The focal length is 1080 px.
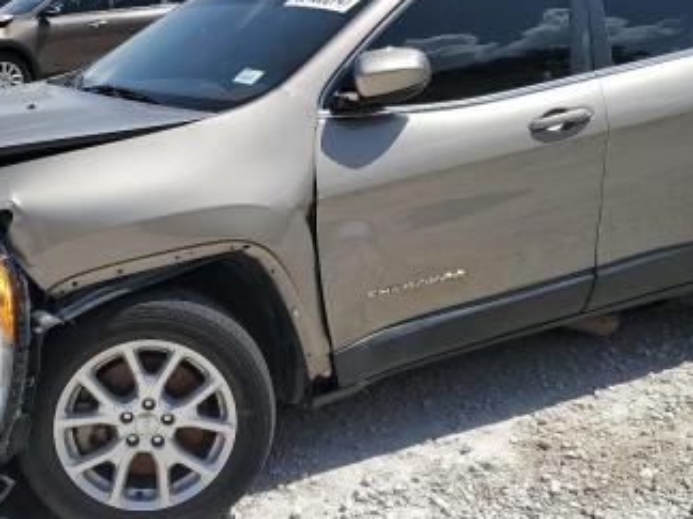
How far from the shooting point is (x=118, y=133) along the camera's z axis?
3313mm

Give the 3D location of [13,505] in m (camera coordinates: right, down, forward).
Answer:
(-1.10, 0.81, 3.54)

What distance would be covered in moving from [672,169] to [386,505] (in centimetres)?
175

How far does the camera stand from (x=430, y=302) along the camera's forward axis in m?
3.76

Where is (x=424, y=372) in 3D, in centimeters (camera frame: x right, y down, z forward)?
(34, 49, 469)

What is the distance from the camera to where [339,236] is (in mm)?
3509

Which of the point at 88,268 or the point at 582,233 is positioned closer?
the point at 88,268

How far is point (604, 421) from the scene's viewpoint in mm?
4224

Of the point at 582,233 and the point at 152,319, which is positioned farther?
the point at 582,233

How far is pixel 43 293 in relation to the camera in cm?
315

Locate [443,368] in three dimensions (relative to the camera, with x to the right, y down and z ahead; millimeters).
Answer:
(422, 475, 4736)

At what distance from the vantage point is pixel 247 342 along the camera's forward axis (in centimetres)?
339

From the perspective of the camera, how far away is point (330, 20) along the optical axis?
3738mm

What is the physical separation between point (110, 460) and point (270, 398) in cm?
54

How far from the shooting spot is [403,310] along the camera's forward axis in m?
3.71

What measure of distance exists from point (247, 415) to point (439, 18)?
1530 millimetres

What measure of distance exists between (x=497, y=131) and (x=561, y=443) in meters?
1.19

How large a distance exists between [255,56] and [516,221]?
43.0 inches

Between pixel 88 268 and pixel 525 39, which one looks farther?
pixel 525 39

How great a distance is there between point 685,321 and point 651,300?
2.98 feet

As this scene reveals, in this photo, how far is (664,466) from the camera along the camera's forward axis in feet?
12.7
